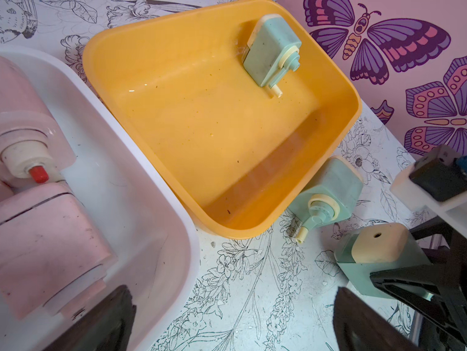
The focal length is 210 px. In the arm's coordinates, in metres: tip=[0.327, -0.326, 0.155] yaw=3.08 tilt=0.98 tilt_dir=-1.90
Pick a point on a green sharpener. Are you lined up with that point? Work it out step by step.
Green sharpener: pixel (376, 248)
Where the gripper would land, going straight down: (184, 293)
Error right in the picture ≈ 0.203 m
Error up in the picture ≈ 0.042 m
Picture right, in the arm's axes = (cos(yaw), sin(yaw)) = (cos(3.08), sin(3.08)) = (-0.998, 0.062)
Picture up, in the arm's axes = (-sin(yaw), cos(yaw)) = (-0.062, -0.998)
Move = error right × picture right + error up × picture up = 0.203 × (-0.998, 0.062) + 0.042 × (-0.062, -0.998) = (-0.205, -0.029) m
New position = tip + move = (0.327, -0.326) + (-0.205, -0.029) = (0.122, -0.355) m
Length of the move = √((-0.205)² + (-0.029)²) = 0.207 m
Lined up (within 0.02 m)? 0.207 ≥ 0.02, so no
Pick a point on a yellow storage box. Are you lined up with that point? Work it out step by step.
Yellow storage box: pixel (204, 128)
Where the gripper would land, going straight down: (184, 293)
Error right in the picture ≈ 0.006 m
Error up in the picture ≈ 0.192 m
Picture right, in the arm's axes = (cos(yaw), sin(yaw)) = (cos(3.08), sin(3.08)) = (-0.998, 0.062)
Picture up, in the arm's axes = (-sin(yaw), cos(yaw)) = (-0.062, -0.998)
Move = error right × picture right + error up × picture up = 0.006 × (-0.998, 0.062) + 0.192 × (-0.062, -0.998) = (-0.018, -0.191) m
New position = tip + move = (0.327, -0.326) + (-0.018, -0.191) = (0.309, -0.517) m
Length of the move = √((-0.018)² + (-0.191)²) = 0.192 m
Lined up (within 0.02 m)? 0.192 ≥ 0.02, so no
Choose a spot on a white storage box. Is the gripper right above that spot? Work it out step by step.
White storage box: pixel (127, 197)
Where the gripper would land, going straight down: (184, 293)
Error right in the picture ≈ -0.070 m
Error up in the picture ≈ 0.087 m
Picture right, in the arm's axes = (cos(yaw), sin(yaw)) = (cos(3.08), sin(3.08)) = (-0.998, 0.062)
Picture up, in the arm's axes = (-sin(yaw), cos(yaw)) = (-0.062, -0.998)
Move = error right × picture right + error up × picture up = -0.070 × (-0.998, 0.062) + 0.087 × (-0.062, -0.998) = (0.064, -0.091) m
New position = tip + move = (0.327, -0.326) + (0.064, -0.091) = (0.391, -0.417) m
Length of the move = √(0.064² + (-0.091)²) = 0.111 m
Lined up (within 0.02 m)? 0.111 ≥ 0.02, so no
